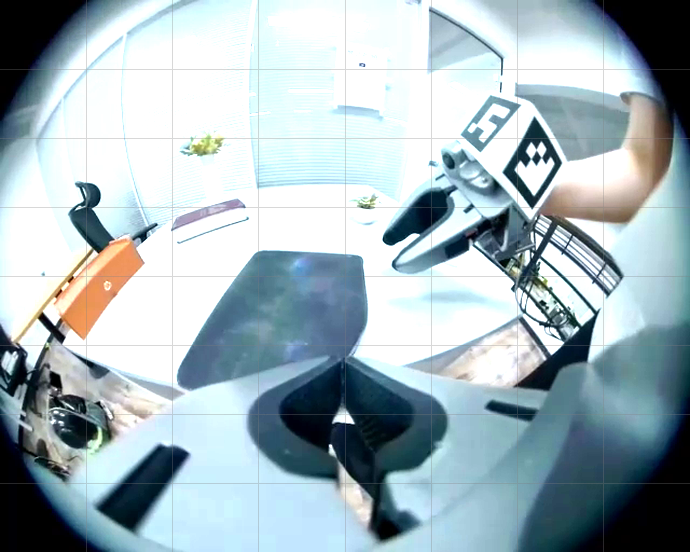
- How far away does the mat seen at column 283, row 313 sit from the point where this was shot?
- 7.6 inches.
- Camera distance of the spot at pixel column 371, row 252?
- 12.6 inches.
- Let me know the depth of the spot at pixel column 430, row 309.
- 8.4 inches.
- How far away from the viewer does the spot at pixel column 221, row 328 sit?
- 6.5 inches.
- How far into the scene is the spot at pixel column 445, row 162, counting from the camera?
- 5.1 inches.
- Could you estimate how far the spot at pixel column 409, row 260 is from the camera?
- 6.1 inches.
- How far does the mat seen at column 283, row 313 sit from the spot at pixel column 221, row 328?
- 3.1 inches.
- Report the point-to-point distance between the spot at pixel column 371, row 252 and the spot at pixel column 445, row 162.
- 8.2 inches.
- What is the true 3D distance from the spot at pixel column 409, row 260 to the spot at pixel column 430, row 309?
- 4.1 inches.
